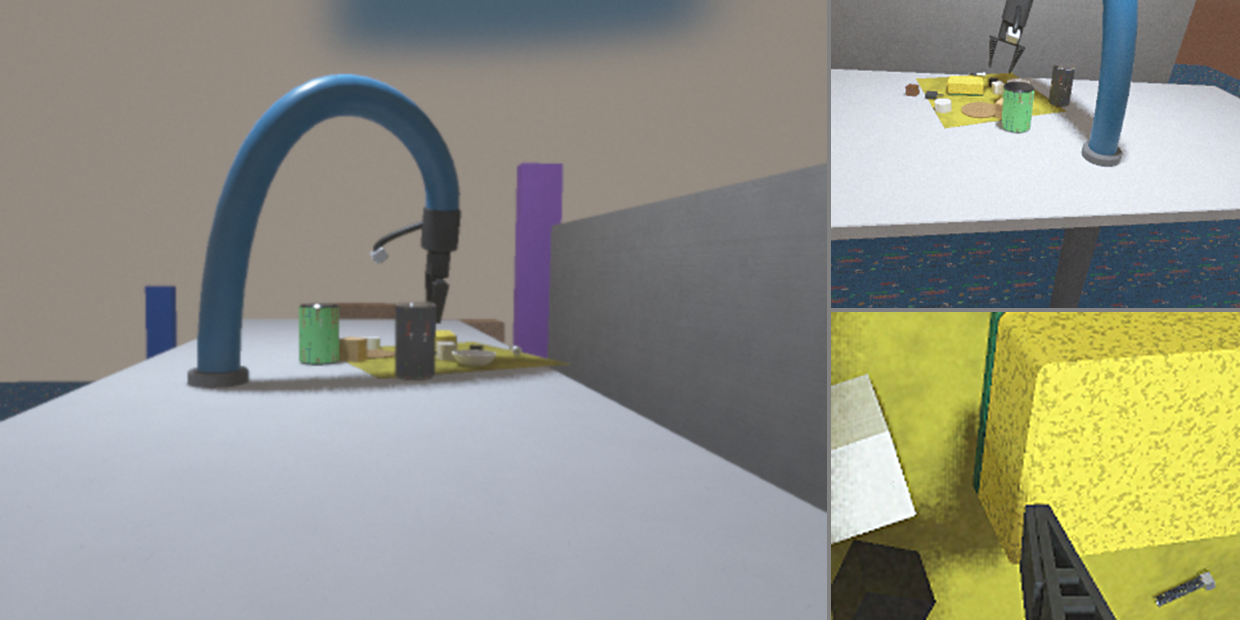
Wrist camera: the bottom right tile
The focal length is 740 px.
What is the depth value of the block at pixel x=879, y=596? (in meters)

0.234 meters

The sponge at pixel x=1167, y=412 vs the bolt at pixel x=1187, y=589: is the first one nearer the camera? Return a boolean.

true

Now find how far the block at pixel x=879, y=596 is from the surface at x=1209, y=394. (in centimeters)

11.7 centimeters

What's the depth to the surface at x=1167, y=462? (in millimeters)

221 millimeters

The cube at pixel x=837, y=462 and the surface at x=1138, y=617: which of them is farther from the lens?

the surface at x=1138, y=617

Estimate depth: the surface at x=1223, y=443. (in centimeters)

22.4 centimeters

